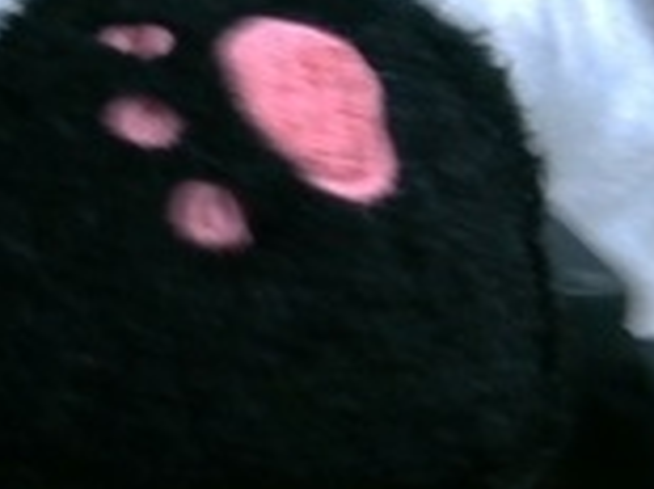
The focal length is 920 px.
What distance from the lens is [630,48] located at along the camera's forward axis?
0.112 m

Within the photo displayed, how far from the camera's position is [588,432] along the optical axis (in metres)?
0.082

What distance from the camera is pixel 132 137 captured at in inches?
2.43

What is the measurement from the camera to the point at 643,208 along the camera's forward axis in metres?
0.121

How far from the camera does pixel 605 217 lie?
121mm

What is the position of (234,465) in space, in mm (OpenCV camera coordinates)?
(-6, 13, 57)

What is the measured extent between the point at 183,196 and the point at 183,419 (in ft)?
0.047

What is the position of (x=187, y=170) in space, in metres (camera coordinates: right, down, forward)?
(-0.009, -0.005, 0.061)

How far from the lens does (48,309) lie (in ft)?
0.192

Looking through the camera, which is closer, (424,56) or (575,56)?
(424,56)

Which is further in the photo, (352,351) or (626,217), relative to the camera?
(626,217)

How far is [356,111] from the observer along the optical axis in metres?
0.064

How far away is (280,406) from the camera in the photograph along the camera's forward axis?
58 millimetres

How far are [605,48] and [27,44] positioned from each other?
71 mm

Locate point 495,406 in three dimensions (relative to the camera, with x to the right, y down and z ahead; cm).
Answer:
(1.0, 1.0, 6.2)

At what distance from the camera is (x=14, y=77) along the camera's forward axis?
0.210 ft

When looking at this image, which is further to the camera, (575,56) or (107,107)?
(575,56)

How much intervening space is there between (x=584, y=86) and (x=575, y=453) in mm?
47

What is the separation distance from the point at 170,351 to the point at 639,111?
7.5 centimetres

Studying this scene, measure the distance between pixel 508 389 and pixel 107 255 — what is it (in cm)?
2.7
